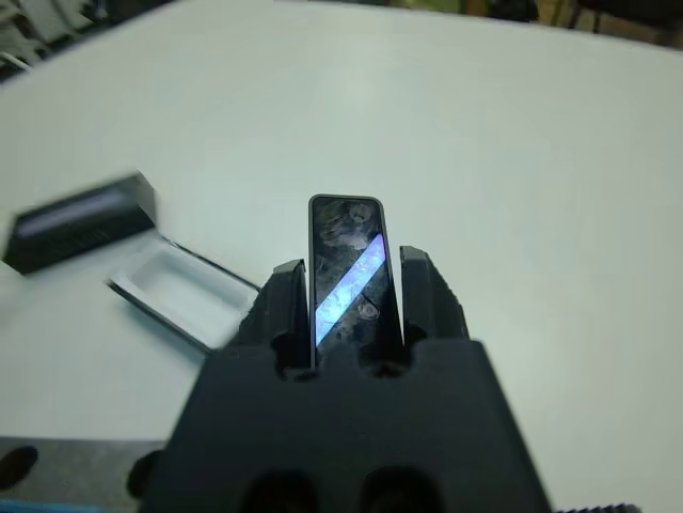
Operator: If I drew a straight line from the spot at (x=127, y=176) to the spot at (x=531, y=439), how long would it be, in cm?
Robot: 34.5 centimetres
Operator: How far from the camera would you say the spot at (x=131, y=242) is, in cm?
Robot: 26.1 centimetres
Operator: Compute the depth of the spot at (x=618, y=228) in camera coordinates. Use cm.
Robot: 22.4 centimetres
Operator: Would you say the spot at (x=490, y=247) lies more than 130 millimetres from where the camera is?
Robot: yes
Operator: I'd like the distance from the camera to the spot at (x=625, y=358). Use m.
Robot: 0.173 metres
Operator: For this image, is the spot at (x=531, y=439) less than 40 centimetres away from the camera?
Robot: yes
